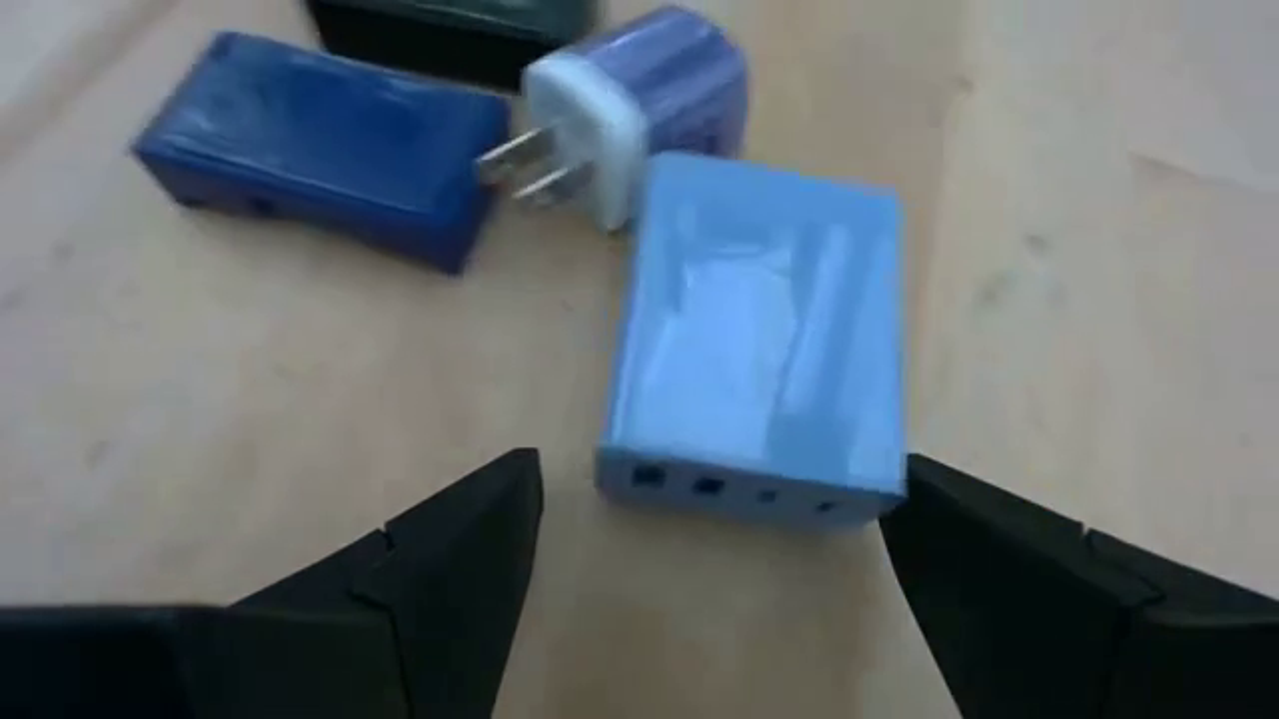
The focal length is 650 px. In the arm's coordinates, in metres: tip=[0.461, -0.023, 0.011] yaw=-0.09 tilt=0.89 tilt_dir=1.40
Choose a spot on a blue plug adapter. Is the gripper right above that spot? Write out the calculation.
Blue plug adapter: at (636, 90)
Where the gripper would land: (706, 473)
Error right in the image: about -0.014 m
Error up in the image: about 0.058 m
Image right, in the arm's axes = (cos(yaw), sin(yaw)) = (cos(-0.09), sin(-0.09)) = (0.996, -0.090)
Image up, in the arm's axes = (-sin(yaw), cos(yaw)) = (0.090, 0.996)
Move = error right * image right + error up * image up = -0.014 * (0.996, -0.090) + 0.058 * (0.090, 0.996) = (-0.009, 0.059) m
New position = tip + move = (0.461, -0.023) + (-0.009, 0.059) = (0.452, 0.036) m
Length of the move = sqrt((-0.009)^2 + 0.059^2) = 0.060 m
Lined up (within 0.02 m)? 0.060 >= 0.02, so no
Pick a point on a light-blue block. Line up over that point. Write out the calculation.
Light-blue block: at (760, 340)
Where the gripper would land: (706, 473)
Error right in the image: about 0.004 m
Error up in the image: about 0.011 m
Image right, in the arm's axes = (cos(yaw), sin(yaw)) = (cos(-0.09), sin(-0.09)) = (0.996, -0.090)
Image up, in the arm's axes = (-sin(yaw), cos(yaw)) = (0.090, 0.996)
Move = error right * image right + error up * image up = 0.004 * (0.996, -0.090) + 0.011 * (0.090, 0.996) = (0.005, 0.011) m
New position = tip + move = (0.461, -0.023) + (0.005, 0.011) = (0.466, -0.012) m
Length of the move = sqrt(0.005^2 + 0.011^2) = 0.012 m
Lined up before moving (within 0.02 m)? 0.012 < 0.02, so yes
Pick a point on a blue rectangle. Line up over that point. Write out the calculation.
Blue rectangle: at (322, 140)
Where the gripper would land: (706, 473)
Error right in the image: about -0.071 m
Error up in the image: about 0.057 m
Image right, in the arm's axes = (cos(yaw), sin(yaw)) = (cos(-0.09), sin(-0.09)) = (0.996, -0.090)
Image up, in the arm's axes = (-sin(yaw), cos(yaw)) = (0.090, 0.996)
Move = error right * image right + error up * image up = -0.071 * (0.996, -0.090) + 0.057 * (0.090, 0.996) = (-0.066, 0.063) m
New position = tip + move = (0.461, -0.023) + (-0.066, 0.063) = (0.395, 0.040) m
Length of the move = sqrt((-0.066)^2 + 0.063^2) = 0.091 m
Lined up before moving (within 0.02 m)? 0.091 >= 0.02, so no
